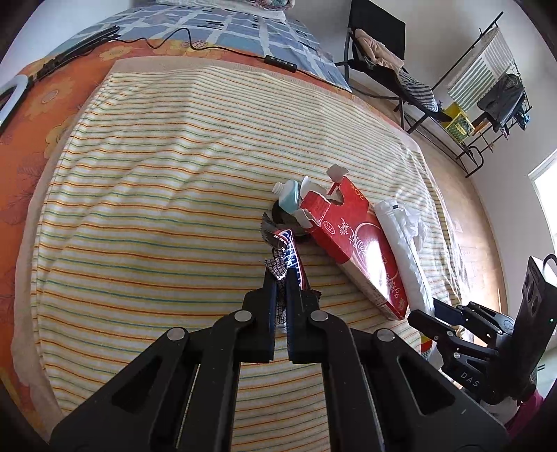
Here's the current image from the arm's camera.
The camera depth at pixel (100, 215) is 11.9 centimeters.
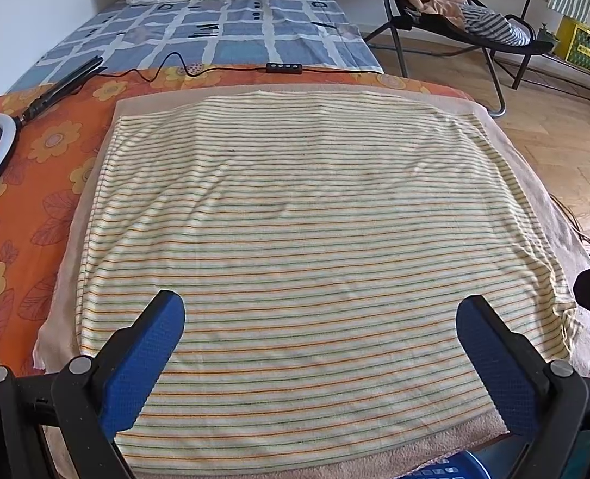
The camera depth at pixel (177, 265) is 30.7 centimeters.
